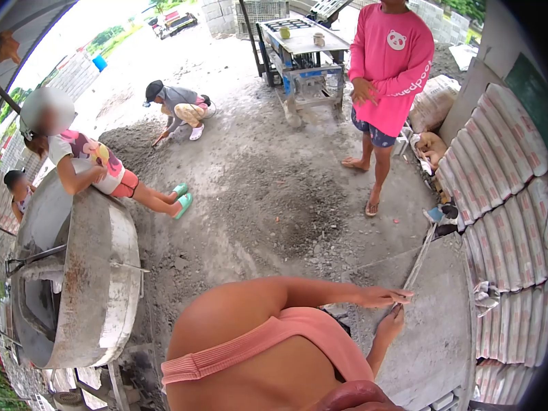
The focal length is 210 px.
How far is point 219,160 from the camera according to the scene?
1.86 metres

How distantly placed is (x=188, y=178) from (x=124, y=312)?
4.370ft

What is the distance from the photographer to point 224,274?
1.39 metres

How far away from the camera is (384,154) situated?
1084mm

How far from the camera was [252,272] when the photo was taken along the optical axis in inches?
54.67

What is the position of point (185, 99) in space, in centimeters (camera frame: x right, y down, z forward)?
(-84.0, -105.5, 174.0)

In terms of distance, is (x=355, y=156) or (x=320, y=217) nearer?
(x=320, y=217)

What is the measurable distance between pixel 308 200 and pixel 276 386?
1407mm

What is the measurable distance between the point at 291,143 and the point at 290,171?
1.025ft

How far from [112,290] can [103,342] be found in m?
0.30

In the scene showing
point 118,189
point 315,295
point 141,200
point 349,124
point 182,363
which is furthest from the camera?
point 349,124

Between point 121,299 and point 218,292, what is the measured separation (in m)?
0.93

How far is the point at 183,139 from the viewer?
6.834 ft

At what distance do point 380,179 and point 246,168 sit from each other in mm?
1067

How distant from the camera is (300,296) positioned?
0.42 m

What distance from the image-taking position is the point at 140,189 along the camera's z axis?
1.17 meters

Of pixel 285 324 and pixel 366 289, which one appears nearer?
pixel 285 324

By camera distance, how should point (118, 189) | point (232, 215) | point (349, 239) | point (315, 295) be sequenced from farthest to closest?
1. point (232, 215)
2. point (349, 239)
3. point (118, 189)
4. point (315, 295)

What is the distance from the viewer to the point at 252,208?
5.032ft

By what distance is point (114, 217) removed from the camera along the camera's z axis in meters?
0.91

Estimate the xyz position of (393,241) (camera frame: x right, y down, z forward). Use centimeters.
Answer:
(89.1, 24.9, 136.8)

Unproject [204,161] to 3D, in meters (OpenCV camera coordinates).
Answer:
(-0.631, -0.412, 1.849)

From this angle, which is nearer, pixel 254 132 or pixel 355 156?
pixel 355 156
